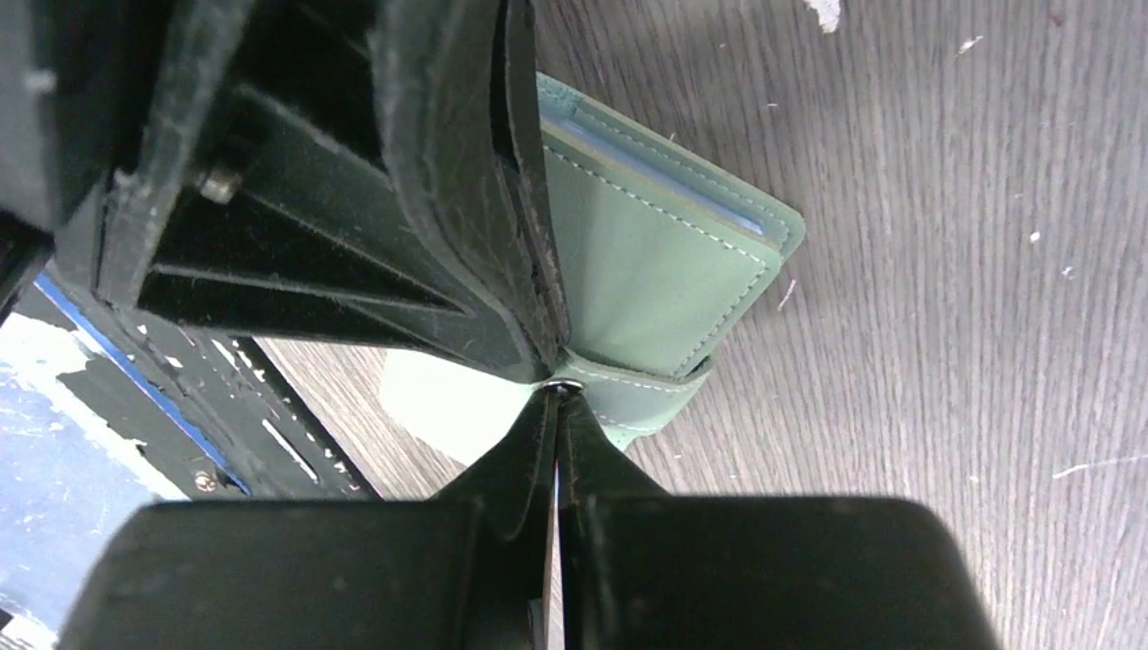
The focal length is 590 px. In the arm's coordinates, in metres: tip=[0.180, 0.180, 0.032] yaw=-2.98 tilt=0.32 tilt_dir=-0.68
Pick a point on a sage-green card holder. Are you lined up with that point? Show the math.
Sage-green card holder: at (676, 237)
Where the gripper would land: (575, 342)
Offset right in the picture ≈ 0.025 m
Offset up in the picture ≈ 0.051 m
Picture right, in the arm's axes = (cos(yaw), sin(yaw)) = (cos(-2.98), sin(-2.98)) = (-0.987, -0.161)
Picture up, in the arm's axes = (-sin(yaw), cos(yaw)) = (0.161, -0.987)
Move = offset right × picture right + offset up × picture up = 0.025 × (-0.987, -0.161) + 0.051 × (0.161, -0.987) = (-0.016, -0.054) m
New position = tip + move = (0.180, 0.180) + (-0.016, -0.054) = (0.164, 0.126) m
Length of the move = √((-0.016)² + (-0.054)²) = 0.056 m
Lined up (within 0.02 m)? 0.056 ≥ 0.02, so no
